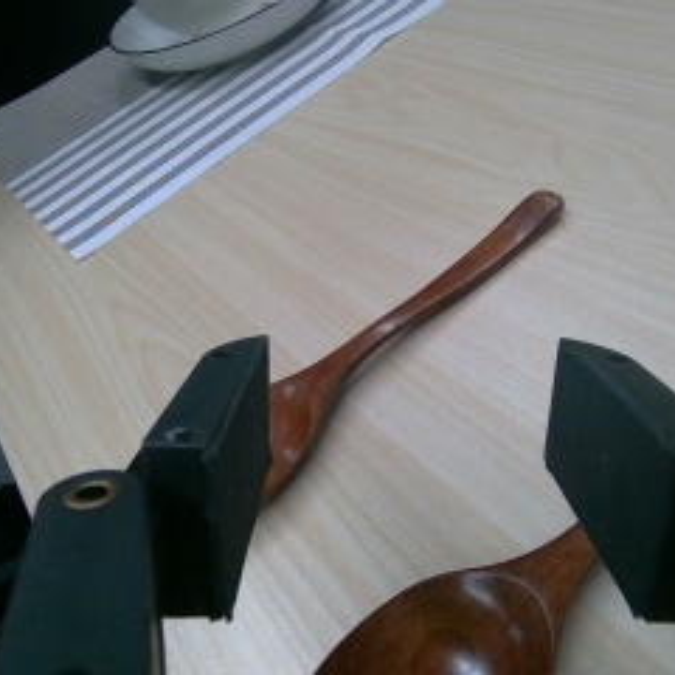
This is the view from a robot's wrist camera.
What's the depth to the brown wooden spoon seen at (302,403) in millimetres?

196 millimeters

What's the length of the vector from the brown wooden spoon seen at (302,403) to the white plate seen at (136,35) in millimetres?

386 millimeters

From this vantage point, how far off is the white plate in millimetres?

455 millimeters

